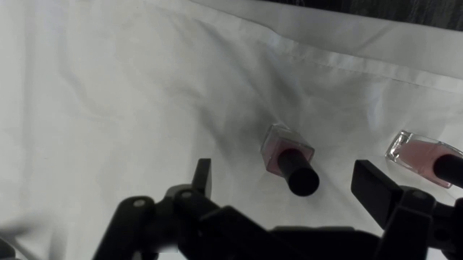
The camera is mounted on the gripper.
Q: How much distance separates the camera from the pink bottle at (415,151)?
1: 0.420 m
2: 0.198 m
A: 2
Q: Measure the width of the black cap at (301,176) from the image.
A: 0.015 m
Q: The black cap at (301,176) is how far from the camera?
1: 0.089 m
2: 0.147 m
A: 2
